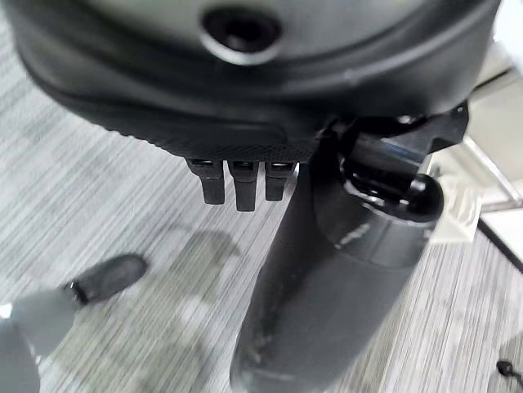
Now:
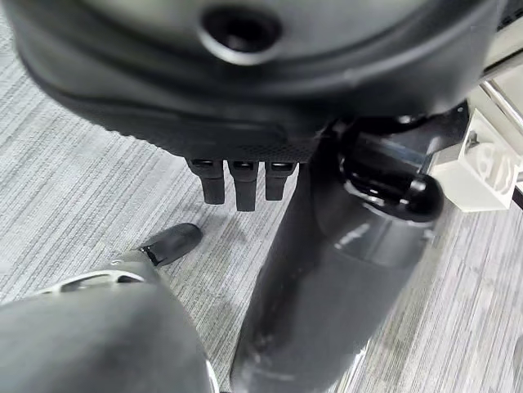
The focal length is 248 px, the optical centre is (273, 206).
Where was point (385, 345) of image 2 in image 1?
[351, 387]
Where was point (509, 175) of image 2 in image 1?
[472, 207]
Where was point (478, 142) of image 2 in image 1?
[441, 174]
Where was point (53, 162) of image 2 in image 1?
out of view
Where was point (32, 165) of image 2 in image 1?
out of view
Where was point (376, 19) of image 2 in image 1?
on the gripper
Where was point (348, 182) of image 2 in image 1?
on the gripper
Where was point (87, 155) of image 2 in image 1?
[21, 176]
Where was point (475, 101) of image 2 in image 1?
hidden
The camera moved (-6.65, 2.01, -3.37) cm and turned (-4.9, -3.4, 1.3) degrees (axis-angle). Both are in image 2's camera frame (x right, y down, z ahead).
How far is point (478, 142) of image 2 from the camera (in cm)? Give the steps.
Match in image 1: (441, 174)
Lens distortion: small
Without the rotation = (441, 174) rotated by (4.9, 3.4, -1.3) degrees = (465, 146)
Parallax in x = 465 - 478 = -13 px
Pixels from centre = 465 - 273 = 192 px
Depth = (focal length * move right - pixels from centre * move ahead) / parallax = (248 * (-6.65) - 192 * (-3.37)) / (-13) = (-1649.2 - (-647.04)) / (-13) = -1002.16 / (-13) = 77.1 cm
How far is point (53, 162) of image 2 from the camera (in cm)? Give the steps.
Match in image 1: out of view, so can't triangulate
Depth by eye ~ 54.0 cm
